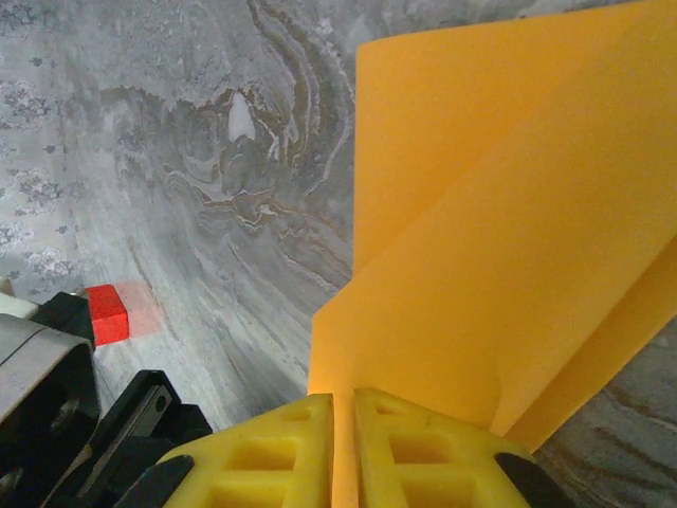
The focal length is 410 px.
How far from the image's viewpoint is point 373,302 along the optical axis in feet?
0.345

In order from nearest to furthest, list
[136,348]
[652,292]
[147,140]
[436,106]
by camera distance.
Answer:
1. [652,292]
2. [436,106]
3. [147,140]
4. [136,348]

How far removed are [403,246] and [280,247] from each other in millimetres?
63

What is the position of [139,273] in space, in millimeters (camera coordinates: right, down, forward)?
(-156, 15, 319)

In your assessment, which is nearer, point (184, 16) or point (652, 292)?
point (652, 292)

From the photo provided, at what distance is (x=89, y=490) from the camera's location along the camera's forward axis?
4.94 inches

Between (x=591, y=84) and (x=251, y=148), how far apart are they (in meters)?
0.116

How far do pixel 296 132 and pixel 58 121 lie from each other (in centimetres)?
56.0

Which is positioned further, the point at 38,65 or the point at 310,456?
the point at 38,65

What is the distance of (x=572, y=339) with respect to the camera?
0.071m

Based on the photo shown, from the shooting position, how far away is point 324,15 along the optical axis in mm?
111

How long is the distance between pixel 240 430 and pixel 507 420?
0.050 m

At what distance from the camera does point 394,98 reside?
0.095m

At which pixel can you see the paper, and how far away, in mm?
[508, 243], 76 mm

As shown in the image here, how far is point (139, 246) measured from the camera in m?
0.307

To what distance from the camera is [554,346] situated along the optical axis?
0.239ft

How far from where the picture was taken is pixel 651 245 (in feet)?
0.199

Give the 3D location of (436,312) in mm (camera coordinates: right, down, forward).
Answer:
(21, 13, 91)
